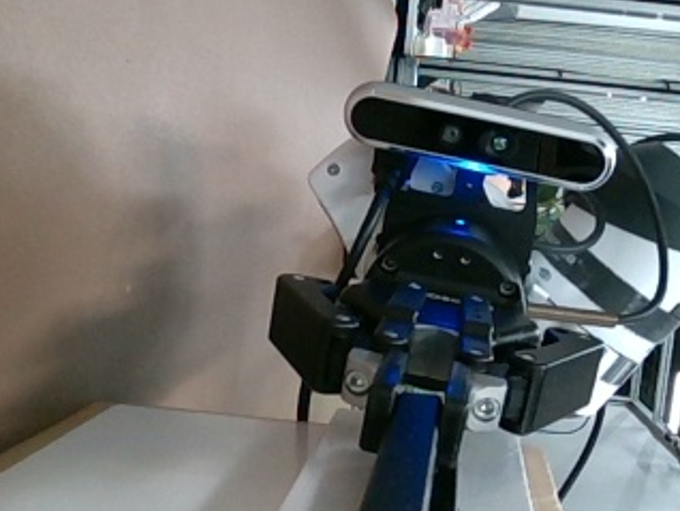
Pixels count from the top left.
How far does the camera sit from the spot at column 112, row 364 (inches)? 16.0 inches.
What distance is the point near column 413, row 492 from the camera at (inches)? 6.7 inches.
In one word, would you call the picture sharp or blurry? Blurry
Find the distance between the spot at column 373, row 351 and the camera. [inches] 11.0 inches.
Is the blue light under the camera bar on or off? On
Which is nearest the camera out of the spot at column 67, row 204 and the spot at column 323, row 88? The spot at column 67, row 204.
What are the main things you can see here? Robot gripper, camera, cables, wall, white surface, metal frame
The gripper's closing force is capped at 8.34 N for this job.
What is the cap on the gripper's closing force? 8.34 N
